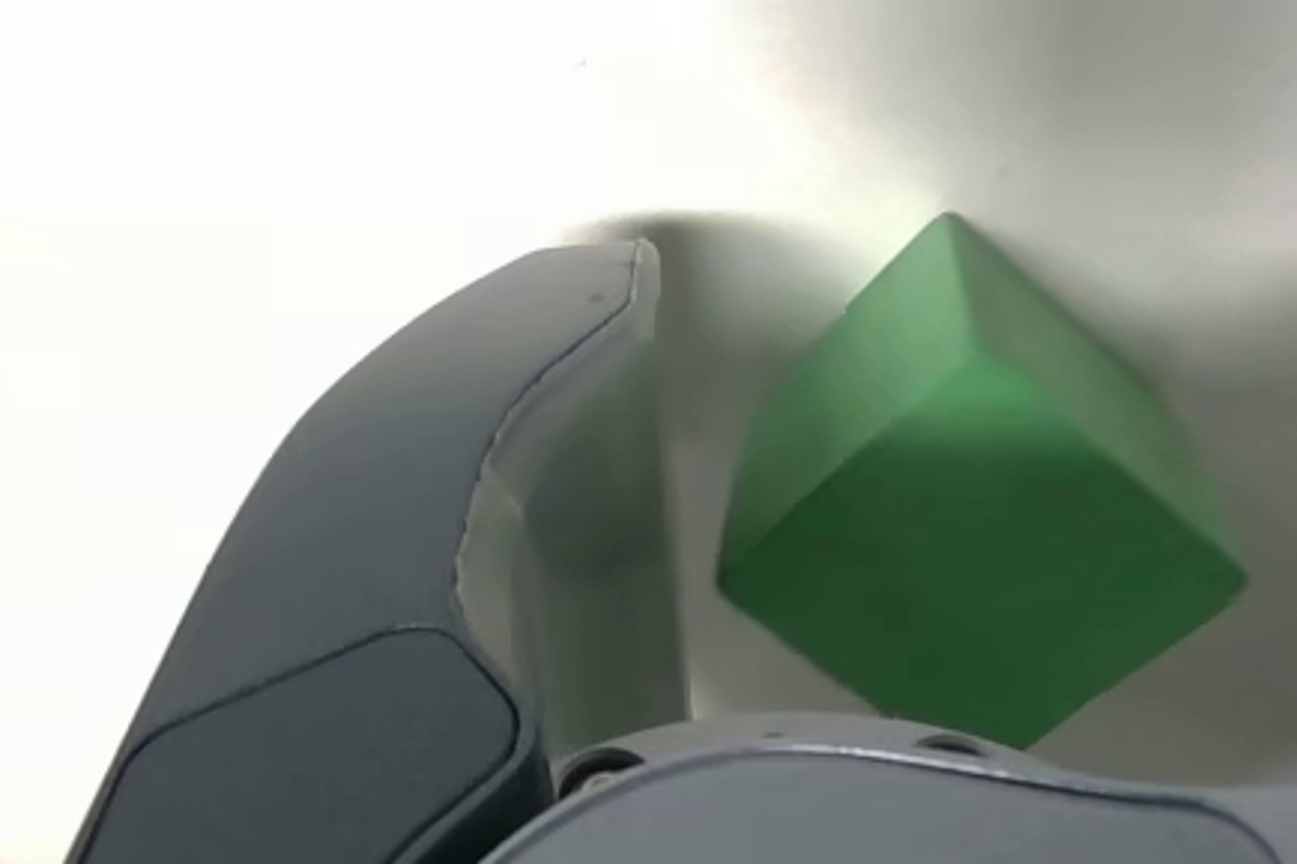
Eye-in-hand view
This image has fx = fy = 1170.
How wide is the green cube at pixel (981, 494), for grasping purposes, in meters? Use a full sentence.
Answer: The real-world width of the green cube at pixel (981, 494) is close to 0.052 m.
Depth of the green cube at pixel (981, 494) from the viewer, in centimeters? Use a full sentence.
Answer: The range from the camera to the green cube at pixel (981, 494) is 11.1 cm.
